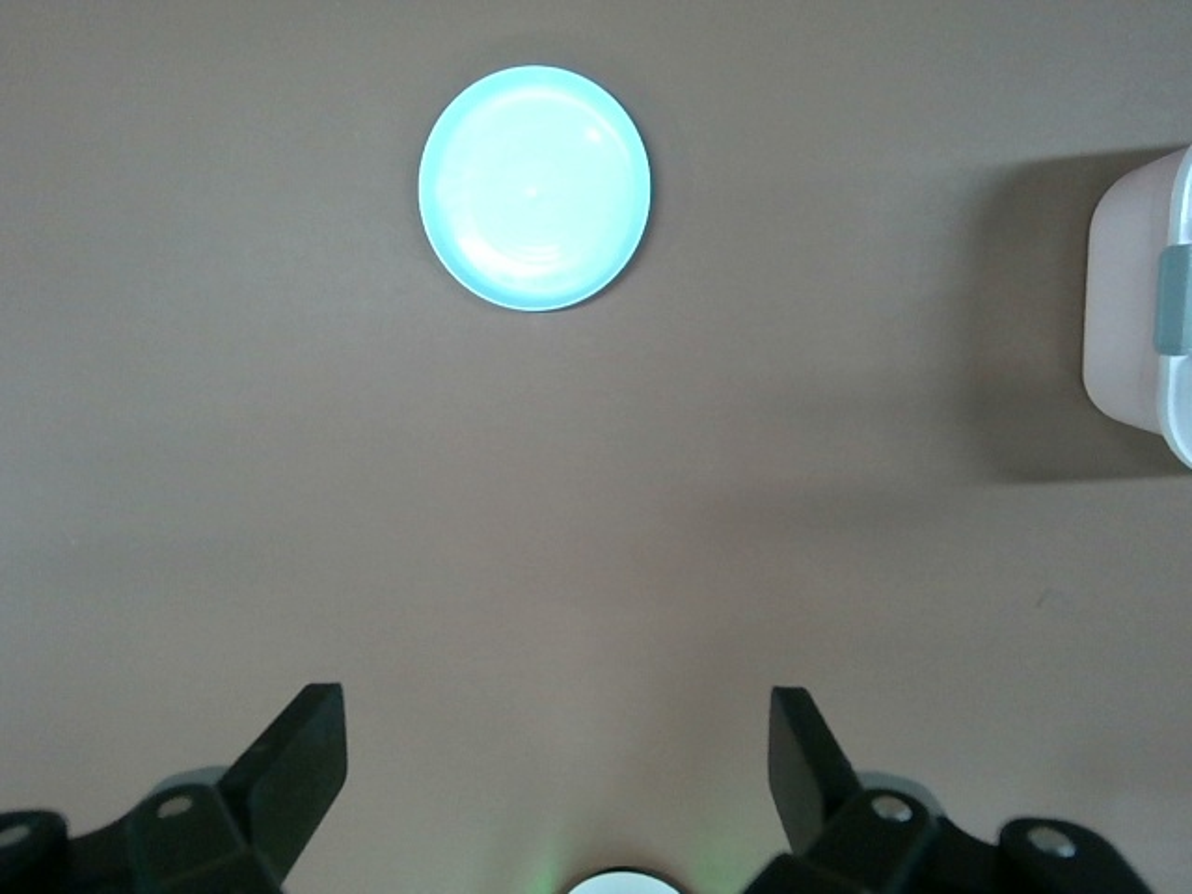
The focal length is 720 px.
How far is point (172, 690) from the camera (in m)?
0.692
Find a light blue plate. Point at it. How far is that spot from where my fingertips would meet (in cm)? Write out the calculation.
Where the fingertips would meet: pixel (556, 727), depth ≈ 16.4 cm
Light blue plate: pixel (535, 166), depth ≈ 57.5 cm
Forward = object depth − fingertip depth = 57.5 − 16.4 = 41.1 cm
Right of the fingertips ≈ -4.3 cm
Down from the fingertips ≈ -29.3 cm
Straight-line distance = √(forward² + right² + down²) = √(41.1² + (-4.3)² + (-29.3)²) = 50.7 cm
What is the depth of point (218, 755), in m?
0.702
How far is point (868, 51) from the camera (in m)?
0.548
